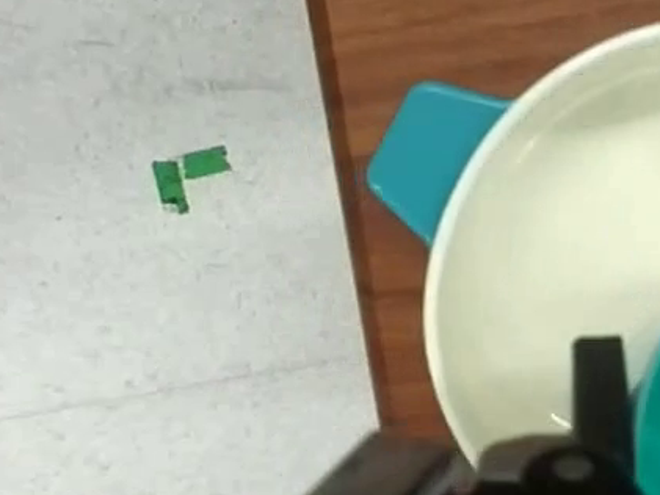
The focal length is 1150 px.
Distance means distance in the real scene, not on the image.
Please determine how far apart the spot at column 309, row 223 and the spot at column 85, row 68 are. Answer: 242 millimeters
Please determine how far apart the spot at column 246, row 470 and the spot at column 192, row 232 are. Answer: 232 millimeters
Please determine how far apart the spot at column 295, row 50 and the spot at column 25, row 325 are. Answer: 365 millimeters
Please verify whether the lens is less than 2000 millimeters from the spot at column 192, row 232. Answer: yep
depth of the spot at column 246, row 470 Answer: 1126 millimeters
Say the depth of the spot at column 25, row 325. Answer: 1152 millimeters
Work out how far the spot at column 85, row 68 is from the camera's viewpoint. Answer: 1103 millimeters
